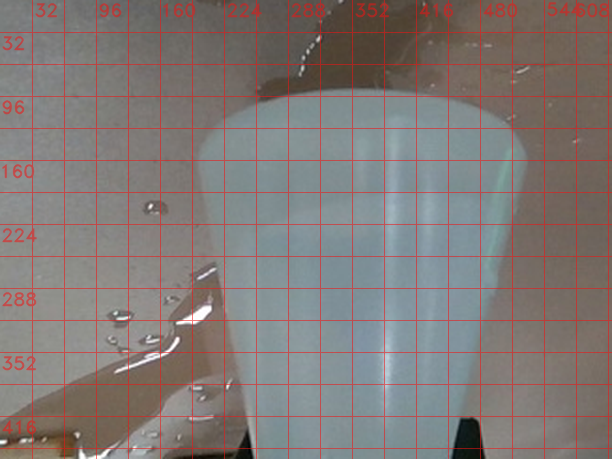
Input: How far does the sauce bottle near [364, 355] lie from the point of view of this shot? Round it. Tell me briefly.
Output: Around 13 centimeters.
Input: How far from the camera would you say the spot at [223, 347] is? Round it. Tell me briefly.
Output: Close to 44 centimeters.
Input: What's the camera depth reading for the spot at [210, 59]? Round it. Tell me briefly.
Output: Somewhere near 25 centimeters.
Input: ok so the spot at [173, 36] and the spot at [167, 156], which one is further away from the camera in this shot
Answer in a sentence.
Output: That's the spot at [167, 156].
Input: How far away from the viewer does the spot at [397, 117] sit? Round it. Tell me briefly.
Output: About 13 centimeters from the camera.
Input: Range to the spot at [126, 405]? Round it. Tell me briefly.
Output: Somewhere near 49 centimeters.
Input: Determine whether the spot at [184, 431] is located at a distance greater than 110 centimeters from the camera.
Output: no
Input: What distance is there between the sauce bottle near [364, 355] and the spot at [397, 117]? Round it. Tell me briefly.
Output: Estimated: 4 centimeters.
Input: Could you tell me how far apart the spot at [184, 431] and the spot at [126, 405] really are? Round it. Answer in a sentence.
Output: I'd say 7 centimeters.
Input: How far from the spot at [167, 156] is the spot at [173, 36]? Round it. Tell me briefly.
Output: 6 centimeters
